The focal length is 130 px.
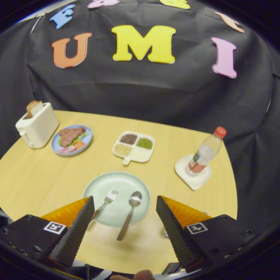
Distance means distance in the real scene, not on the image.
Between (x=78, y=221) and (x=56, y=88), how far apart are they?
3.166 ft

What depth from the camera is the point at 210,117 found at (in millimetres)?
694

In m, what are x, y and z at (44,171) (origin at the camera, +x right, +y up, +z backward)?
(-0.353, -0.131, -0.350)

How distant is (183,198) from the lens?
0.328 meters

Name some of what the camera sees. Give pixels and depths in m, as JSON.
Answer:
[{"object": "white coaster", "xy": [194, 181], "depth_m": 0.371}, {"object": "pale green plate", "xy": [105, 185], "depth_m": 0.341}, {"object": "white toaster", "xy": [37, 125], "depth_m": 0.385}, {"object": "red cap", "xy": [220, 133], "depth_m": 0.278}, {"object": "spoon", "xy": [129, 215], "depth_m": 0.264}]

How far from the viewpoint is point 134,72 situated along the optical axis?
0.594 meters

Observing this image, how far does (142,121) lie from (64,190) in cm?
51.0

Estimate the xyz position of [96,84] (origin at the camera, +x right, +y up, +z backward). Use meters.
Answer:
(-0.256, 0.389, -0.658)

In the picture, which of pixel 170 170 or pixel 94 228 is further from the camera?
pixel 170 170

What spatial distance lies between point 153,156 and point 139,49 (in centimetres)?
63.3

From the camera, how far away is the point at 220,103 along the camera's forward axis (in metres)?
0.619

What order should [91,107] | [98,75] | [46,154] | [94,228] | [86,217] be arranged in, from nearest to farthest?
[86,217], [94,228], [46,154], [98,75], [91,107]

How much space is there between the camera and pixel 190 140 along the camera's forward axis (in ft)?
1.811

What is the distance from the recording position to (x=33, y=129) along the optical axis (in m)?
0.366

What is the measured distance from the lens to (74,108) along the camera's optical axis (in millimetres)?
787

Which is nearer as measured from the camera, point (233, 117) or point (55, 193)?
point (55, 193)

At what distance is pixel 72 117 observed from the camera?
2.122 feet

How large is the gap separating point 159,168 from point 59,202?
0.357 metres
